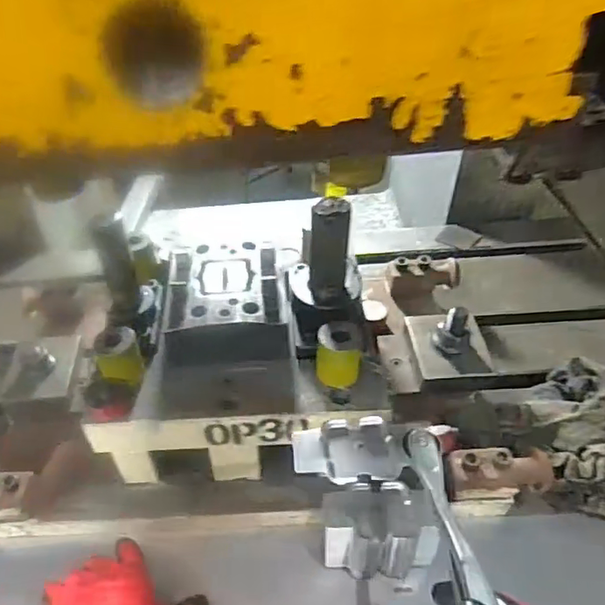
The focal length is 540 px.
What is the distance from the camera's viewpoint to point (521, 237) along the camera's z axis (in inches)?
36.04

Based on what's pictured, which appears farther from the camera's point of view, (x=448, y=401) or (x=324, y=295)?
(x=448, y=401)

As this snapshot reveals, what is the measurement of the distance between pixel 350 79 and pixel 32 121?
0.11m

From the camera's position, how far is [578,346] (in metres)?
0.79

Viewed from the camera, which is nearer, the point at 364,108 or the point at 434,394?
the point at 364,108

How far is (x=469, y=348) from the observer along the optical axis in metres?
0.62

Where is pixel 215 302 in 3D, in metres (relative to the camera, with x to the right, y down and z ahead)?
(-0.086, 0.002, 0.525)

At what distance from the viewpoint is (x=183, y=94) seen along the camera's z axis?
0.18 m

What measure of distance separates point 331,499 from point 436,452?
0.448 feet

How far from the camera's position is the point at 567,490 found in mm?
558

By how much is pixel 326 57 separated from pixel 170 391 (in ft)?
1.28

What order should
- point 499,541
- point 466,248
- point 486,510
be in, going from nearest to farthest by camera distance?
1. point 486,510
2. point 499,541
3. point 466,248

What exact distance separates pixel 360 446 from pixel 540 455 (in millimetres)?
211

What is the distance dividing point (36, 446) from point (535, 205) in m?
0.80

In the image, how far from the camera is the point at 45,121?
0.18 metres

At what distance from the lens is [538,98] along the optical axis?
197mm

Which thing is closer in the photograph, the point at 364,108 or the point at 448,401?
the point at 364,108

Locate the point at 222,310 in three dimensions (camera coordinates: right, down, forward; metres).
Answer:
(-0.078, 0.010, 0.518)

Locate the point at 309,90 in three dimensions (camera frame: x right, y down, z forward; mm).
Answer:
(1, -67, 186)

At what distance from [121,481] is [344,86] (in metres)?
0.49

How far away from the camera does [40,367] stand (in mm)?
608

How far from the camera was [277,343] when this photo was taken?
55.3 centimetres

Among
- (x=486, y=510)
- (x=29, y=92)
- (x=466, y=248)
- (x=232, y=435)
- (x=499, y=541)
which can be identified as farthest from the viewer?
(x=466, y=248)
